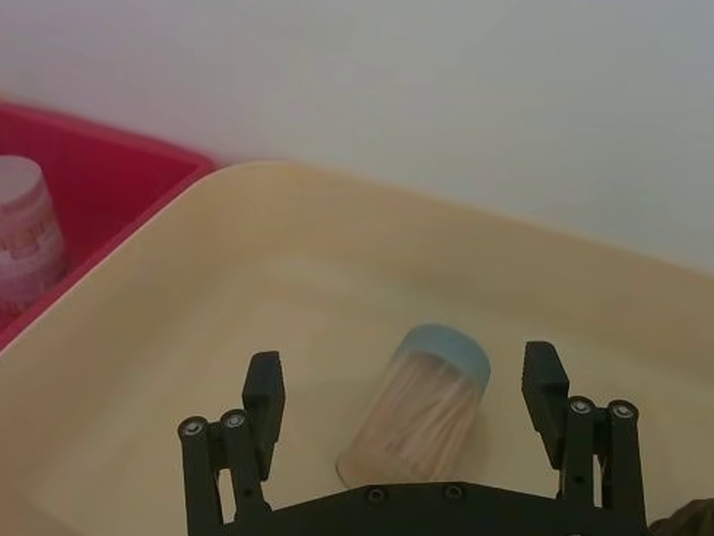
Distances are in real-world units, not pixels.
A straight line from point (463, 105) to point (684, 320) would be 6.4 inches long.
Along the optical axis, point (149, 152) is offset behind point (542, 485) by 2.9 inches.
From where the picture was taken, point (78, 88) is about 14.8 inches away.
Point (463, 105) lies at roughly 11.2 inches from the camera.
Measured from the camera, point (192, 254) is 12.7 inches away.
